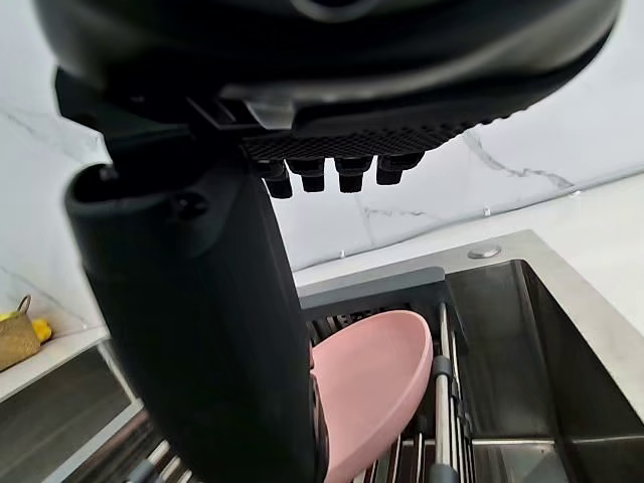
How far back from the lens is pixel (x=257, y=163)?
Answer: approx. 0.074 meters
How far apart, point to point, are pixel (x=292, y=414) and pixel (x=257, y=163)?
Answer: approx. 0.059 meters
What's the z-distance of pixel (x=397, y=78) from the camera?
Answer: approx. 0.048 meters
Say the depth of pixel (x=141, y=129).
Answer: approx. 0.050 meters
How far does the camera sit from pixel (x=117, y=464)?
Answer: approx. 0.260 meters
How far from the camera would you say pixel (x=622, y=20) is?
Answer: approx. 0.333 meters
